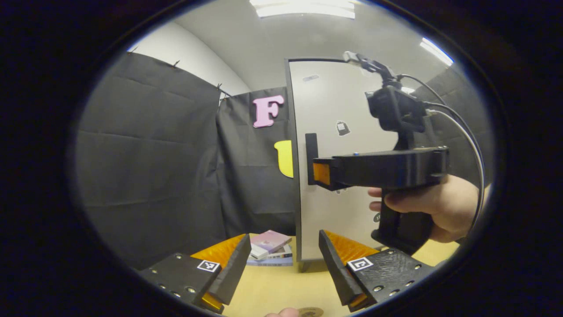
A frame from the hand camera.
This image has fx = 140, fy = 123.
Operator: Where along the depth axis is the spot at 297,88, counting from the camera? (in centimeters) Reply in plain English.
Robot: The spot at 297,88 lies at roughly 39.9 centimeters from the camera.
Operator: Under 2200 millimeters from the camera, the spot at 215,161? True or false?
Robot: True.
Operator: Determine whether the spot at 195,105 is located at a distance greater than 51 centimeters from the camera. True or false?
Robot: True.
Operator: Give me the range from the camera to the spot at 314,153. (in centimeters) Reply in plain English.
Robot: The z-distance from the camera to the spot at 314,153 is 36.0 centimeters.
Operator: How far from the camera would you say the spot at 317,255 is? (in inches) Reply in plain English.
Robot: The z-distance from the camera to the spot at 317,255 is 15.9 inches.
